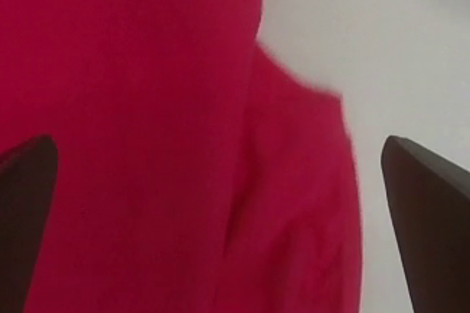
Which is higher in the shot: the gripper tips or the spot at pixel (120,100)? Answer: the spot at pixel (120,100)
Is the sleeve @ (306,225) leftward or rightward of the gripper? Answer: right
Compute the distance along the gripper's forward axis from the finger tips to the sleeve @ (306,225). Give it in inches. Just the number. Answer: 2.3
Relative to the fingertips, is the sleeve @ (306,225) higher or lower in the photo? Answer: lower
